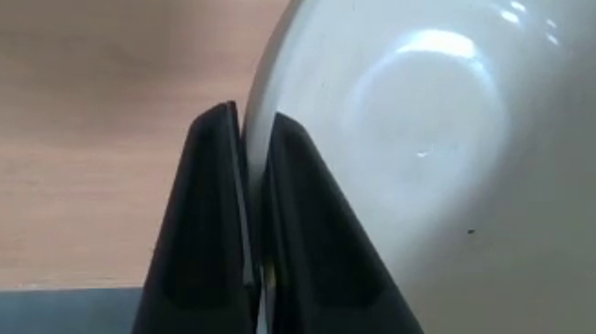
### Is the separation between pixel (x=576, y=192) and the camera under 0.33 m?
Yes.

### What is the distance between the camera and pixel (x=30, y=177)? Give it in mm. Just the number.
257

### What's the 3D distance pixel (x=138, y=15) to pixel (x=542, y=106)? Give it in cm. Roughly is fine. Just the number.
19

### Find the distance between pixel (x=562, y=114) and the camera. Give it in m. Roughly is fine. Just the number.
0.19

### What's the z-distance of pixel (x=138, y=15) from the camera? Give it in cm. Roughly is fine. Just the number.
28

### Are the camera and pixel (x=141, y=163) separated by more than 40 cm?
No.

